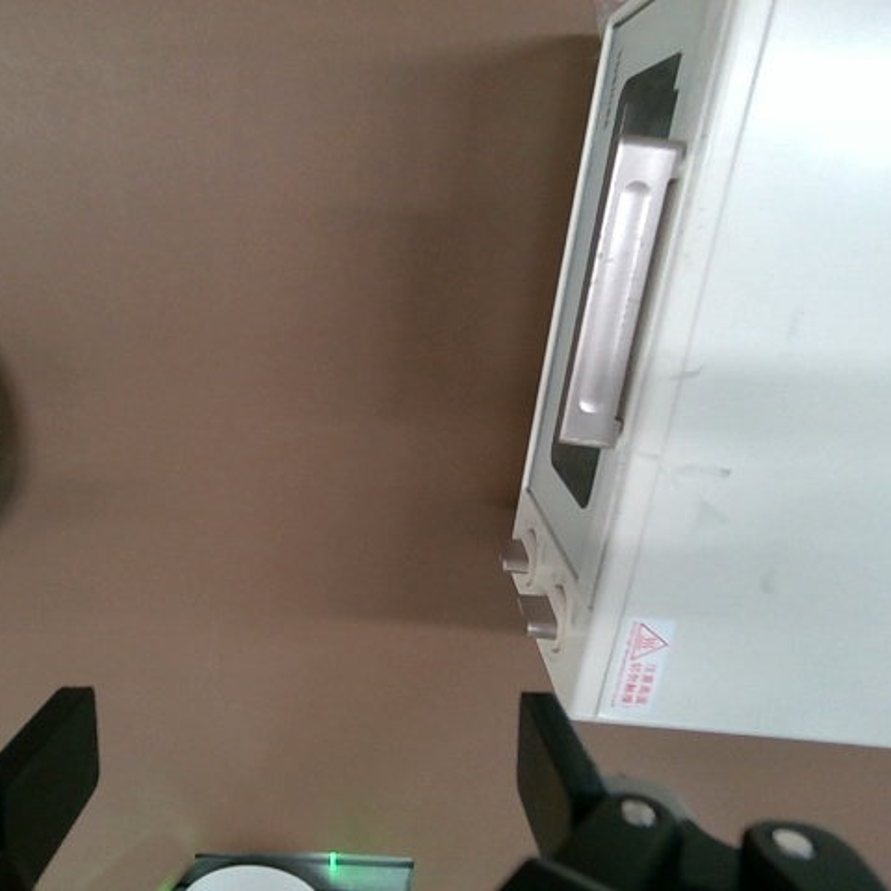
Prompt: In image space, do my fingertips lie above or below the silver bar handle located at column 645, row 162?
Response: below

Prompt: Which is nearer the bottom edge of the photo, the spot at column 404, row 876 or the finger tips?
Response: the spot at column 404, row 876

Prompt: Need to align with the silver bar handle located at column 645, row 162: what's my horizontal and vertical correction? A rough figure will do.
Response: right by 0.12 m / up by 0.15 m

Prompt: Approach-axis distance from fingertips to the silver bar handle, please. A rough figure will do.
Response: about 0.16 m

